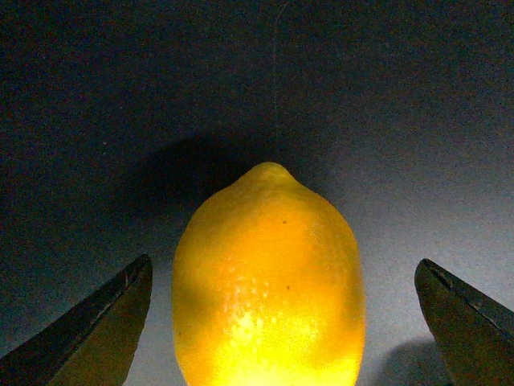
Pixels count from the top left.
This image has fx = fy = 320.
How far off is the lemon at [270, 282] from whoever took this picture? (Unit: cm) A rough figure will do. 8 cm.
